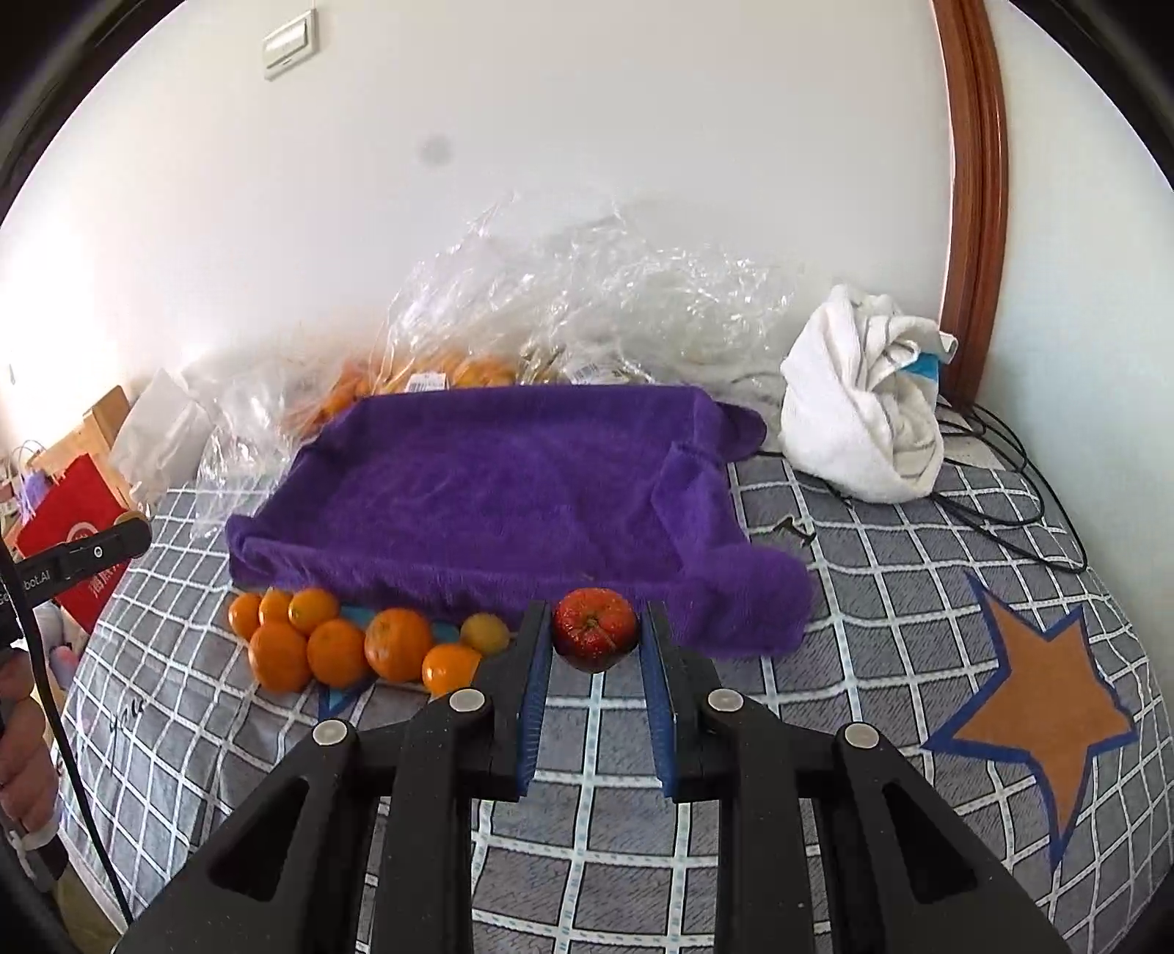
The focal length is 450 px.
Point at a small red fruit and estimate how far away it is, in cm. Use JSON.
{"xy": [593, 621], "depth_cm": 11.1}
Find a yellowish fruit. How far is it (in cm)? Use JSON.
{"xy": [483, 630], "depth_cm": 22.1}
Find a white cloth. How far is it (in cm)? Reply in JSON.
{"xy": [862, 428], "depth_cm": 25.4}
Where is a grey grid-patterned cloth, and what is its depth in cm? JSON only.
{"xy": [596, 866], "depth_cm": 14.2}
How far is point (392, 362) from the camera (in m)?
0.454
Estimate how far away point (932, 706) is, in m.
0.163
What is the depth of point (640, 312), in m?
0.411
